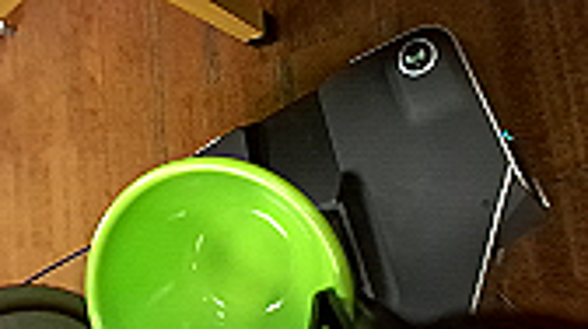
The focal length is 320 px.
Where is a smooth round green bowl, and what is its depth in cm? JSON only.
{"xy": [218, 253], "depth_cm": 16.8}
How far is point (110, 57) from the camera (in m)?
1.408
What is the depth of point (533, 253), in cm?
61.8
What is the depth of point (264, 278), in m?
0.162
